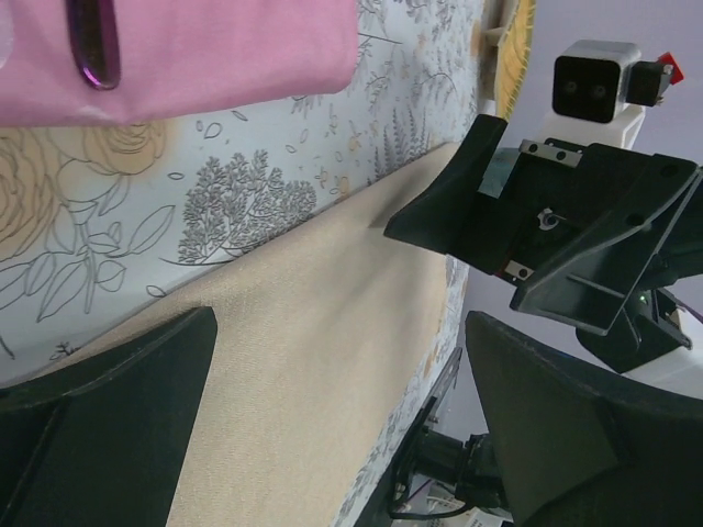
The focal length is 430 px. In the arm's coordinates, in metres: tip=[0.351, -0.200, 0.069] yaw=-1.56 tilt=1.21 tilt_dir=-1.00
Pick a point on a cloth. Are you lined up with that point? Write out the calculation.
Cloth: at (203, 55)
Going straight down, the gripper lands at: (231, 296)
Offset right in the image ≈ -0.013 m
Offset up in the image ≈ 0.083 m
Image right, in the arm's axes = (cos(yaw), sin(yaw)) = (cos(-1.56), sin(-1.56)) = (0.011, -1.000)
Image up, in the arm's axes = (-sin(yaw), cos(yaw)) = (1.000, 0.011)
Move = offset right * image right + offset up * image up = -0.013 * (0.011, -1.000) + 0.083 * (1.000, 0.011) = (0.083, 0.014) m
New position = tip + move = (0.351, -0.200) + (0.083, 0.014) = (0.434, -0.186) m
Length of the move = sqrt(0.083^2 + 0.014^2) = 0.084 m
Lined up (within 0.02 m)? 0.084 >= 0.02, so no
